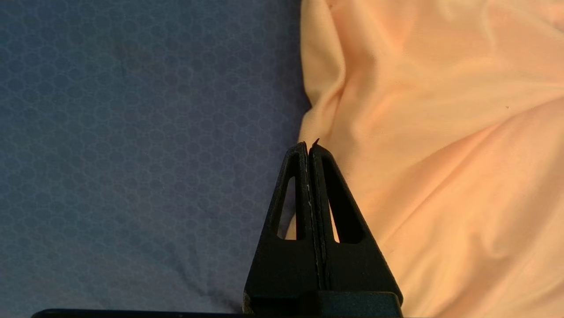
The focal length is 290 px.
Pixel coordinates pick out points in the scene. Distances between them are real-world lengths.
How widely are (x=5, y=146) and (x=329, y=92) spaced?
0.17m

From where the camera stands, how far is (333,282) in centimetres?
7.3

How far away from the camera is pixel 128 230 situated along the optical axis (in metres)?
0.16

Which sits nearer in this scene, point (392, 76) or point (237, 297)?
point (392, 76)

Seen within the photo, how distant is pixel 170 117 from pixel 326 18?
9.4 centimetres

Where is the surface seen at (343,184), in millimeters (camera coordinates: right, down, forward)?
(22, 8, 104)

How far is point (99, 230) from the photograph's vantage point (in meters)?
0.16

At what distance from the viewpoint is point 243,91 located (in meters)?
0.16

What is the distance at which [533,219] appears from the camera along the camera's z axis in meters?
0.19

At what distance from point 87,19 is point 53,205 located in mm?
99

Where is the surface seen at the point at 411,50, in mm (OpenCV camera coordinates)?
(70, -61, 154)

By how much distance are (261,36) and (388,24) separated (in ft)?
0.22

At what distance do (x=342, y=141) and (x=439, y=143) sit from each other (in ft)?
0.20

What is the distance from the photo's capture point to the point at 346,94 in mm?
149

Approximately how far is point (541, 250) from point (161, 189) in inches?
9.94

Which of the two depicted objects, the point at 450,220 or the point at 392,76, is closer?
the point at 392,76

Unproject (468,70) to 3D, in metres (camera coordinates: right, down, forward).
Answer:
(0.104, -0.051, 0.159)

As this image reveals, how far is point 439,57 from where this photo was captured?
0.16 meters

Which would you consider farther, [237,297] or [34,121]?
[237,297]

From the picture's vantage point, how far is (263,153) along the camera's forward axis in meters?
0.17

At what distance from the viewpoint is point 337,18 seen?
0.468ft
